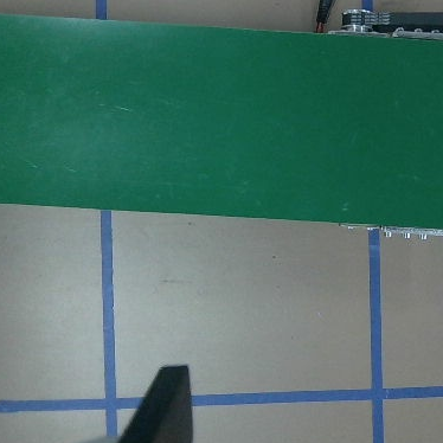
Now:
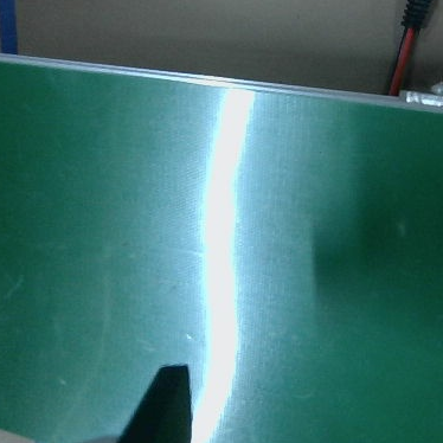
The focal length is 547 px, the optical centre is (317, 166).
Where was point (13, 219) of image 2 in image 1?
[150, 98]
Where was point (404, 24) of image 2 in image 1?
[317, 20]
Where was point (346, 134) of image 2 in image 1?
[309, 46]
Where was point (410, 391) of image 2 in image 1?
[340, 147]
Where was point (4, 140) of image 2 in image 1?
[147, 60]
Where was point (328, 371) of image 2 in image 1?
[306, 145]
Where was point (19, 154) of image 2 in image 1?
[155, 66]
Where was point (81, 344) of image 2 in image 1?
[185, 155]
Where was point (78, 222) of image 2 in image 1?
[186, 95]
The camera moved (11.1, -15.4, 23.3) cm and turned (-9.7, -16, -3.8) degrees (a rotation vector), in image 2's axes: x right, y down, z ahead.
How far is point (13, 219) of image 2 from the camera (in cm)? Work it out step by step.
In image 1: (150, 98)
Lens distortion: small
Corrected for the turn = (150, 98) rotated by (9.7, 16, 3.8) degrees = (313, 0)
Disparity in x = 313 - 13 = 300 px
Pixels from centre = 313 - 317 = -4 px
Depth = (focal length * move right - pixels from centre * move ahead) / disparity = (547 * 11.1 - (-4) * 23.3) / 300 = (6071.7 - (-93.2)) / 300 = 6164.9 / 300 = 20.5 cm
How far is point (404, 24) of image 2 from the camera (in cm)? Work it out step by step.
In image 1: (317, 20)
Lens distortion: small
Corrected for the turn = (317, 20) rotated by (9.7, 16, 3.8) degrees = (494, -89)
Disparity in y = -89 - 24 = -113 px
Pixels from centre = -89 - 166 = -255 px
Depth = (focal length * move down - pixels from centre * move ahead) / disparity = (547 * (-15.4) - (-255) * 23.3) / (-113) = (-8423.8 - (-5941.5)) / (-113) = -2482.3 / (-113) = 22.0 cm
